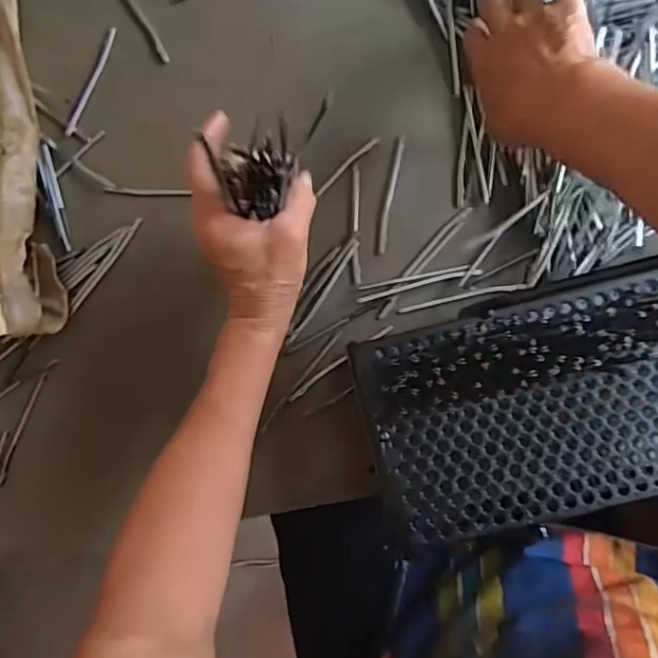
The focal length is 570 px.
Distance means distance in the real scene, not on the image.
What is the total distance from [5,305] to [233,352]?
0.718ft

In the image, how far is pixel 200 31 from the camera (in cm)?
49.6

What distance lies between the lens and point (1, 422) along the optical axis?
483mm

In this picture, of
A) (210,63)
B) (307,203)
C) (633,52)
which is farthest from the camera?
(210,63)

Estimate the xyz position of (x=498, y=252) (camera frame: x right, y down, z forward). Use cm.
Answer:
(14.0, -6.4, 47.5)

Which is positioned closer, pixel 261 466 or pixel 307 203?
pixel 307 203

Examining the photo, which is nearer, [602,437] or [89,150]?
[602,437]

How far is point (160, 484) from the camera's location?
35.4 centimetres

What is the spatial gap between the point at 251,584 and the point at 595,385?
74.3cm

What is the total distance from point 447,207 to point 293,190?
15.8cm

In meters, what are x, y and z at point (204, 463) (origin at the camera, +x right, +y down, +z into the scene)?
(-0.078, 0.084, 0.362)

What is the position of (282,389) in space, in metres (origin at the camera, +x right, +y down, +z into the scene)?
(-0.039, 0.050, 0.479)

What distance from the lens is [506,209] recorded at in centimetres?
47.2

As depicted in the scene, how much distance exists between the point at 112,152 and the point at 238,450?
296mm

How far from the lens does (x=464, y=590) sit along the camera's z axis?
0.45 metres

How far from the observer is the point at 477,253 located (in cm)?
47.4

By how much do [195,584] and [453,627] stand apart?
186mm

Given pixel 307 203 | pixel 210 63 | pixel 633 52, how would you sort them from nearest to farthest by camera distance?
1. pixel 307 203
2. pixel 633 52
3. pixel 210 63

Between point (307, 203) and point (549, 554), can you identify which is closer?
point (307, 203)

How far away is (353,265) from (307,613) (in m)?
0.31

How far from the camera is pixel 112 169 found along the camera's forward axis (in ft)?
1.61

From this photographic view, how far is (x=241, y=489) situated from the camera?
37.9 cm

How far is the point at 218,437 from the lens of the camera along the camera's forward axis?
368mm
